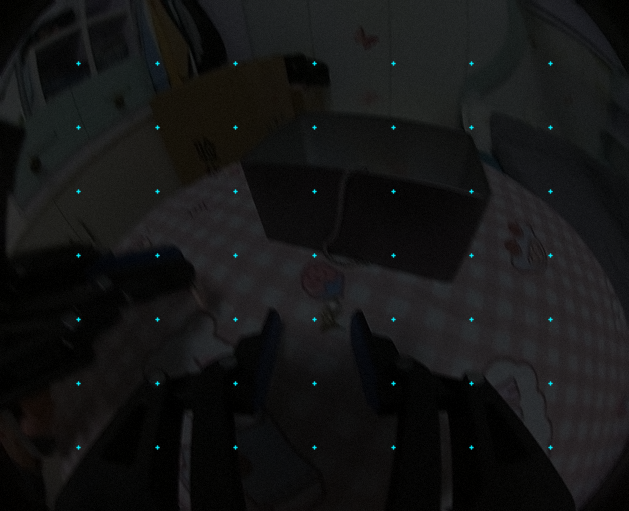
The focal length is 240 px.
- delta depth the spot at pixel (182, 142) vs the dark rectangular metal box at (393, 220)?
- Approximately 62.0 centimeters
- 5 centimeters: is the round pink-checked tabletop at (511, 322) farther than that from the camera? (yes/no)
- Yes
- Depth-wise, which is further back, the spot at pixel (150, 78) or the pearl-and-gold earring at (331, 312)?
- The spot at pixel (150, 78)
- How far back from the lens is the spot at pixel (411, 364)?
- Approximately 7.4 centimeters
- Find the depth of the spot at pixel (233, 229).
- Approximately 19.6 centimeters
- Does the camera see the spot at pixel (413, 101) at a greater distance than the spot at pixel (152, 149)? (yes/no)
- Yes
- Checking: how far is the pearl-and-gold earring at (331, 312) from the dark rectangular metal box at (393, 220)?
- Approximately 6.1 centimeters
